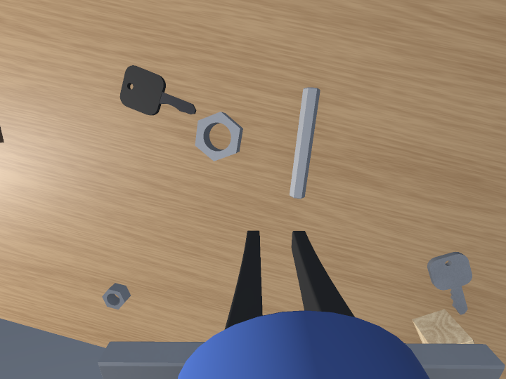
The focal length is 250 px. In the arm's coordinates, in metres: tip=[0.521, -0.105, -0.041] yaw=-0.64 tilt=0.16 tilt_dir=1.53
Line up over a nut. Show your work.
Nut: at (205, 140)
Where the gripper would land: (276, 209)
Offset right in the image ~ -0.045 m
Offset up in the image ~ 0.047 m
Image right, in the arm's axes = (cos(yaw), sin(yaw)) = (cos(-0.64), sin(-0.64)) = (0.802, -0.597)
Image up, in the arm's axes = (-sin(yaw), cos(yaw)) = (0.597, 0.802)
Move = offset right * image right + offset up * image up = -0.045 * (0.802, -0.597) + 0.047 * (0.597, 0.802) = (-0.008, 0.065) m
Goal = tip + move = (0.521, -0.105) + (-0.008, 0.065) = (0.513, -0.040) m
Distance to move = sqrt((-0.008)**2 + 0.065**2) = 0.065 m
Lined up before the move (within 0.02 m)? 0.065 >= 0.02, so no
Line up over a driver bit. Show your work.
Driver bit: at (304, 142)
Where the gripper would land: (276, 209)
Offset right in the image ~ 0.016 m
Offset up in the image ~ 0.046 m
Image right, in the arm's axes = (cos(yaw), sin(yaw)) = (cos(-0.64), sin(-0.64)) = (0.802, -0.597)
Image up, in the arm's axes = (-sin(yaw), cos(yaw)) = (0.597, 0.802)
Move = offset right * image right + offset up * image up = 0.016 * (0.802, -0.597) + 0.046 * (0.597, 0.802) = (0.040, 0.027) m
Goal = tip + move = (0.521, -0.105) + (0.040, 0.027) = (0.561, -0.078) m
Distance to move = sqrt(0.040**2 + 0.027**2) = 0.048 m
Lined up before the move (within 0.02 m)? 0.048 >= 0.02, so no
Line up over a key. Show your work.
Key: at (149, 92)
Where the gripper would land: (276, 209)
Offset right in the image ~ -0.082 m
Offset up in the image ~ 0.076 m
Image right, in the arm's axes = (cos(yaw), sin(yaw)) = (cos(-0.64), sin(-0.64)) = (0.802, -0.597)
Image up, in the arm's axes = (-sin(yaw), cos(yaw)) = (0.597, 0.802)
Move = offset right * image right + offset up * image up = -0.082 * (0.802, -0.597) + 0.076 * (0.597, 0.802) = (-0.020, 0.110) m
Goal = tip + move = (0.521, -0.105) + (-0.020, 0.110) = (0.501, 0.005) m
Distance to move = sqrt((-0.020)**2 + 0.110**2) = 0.112 m
Lined up before the move (within 0.02 m)? 0.112 >= 0.02, so no
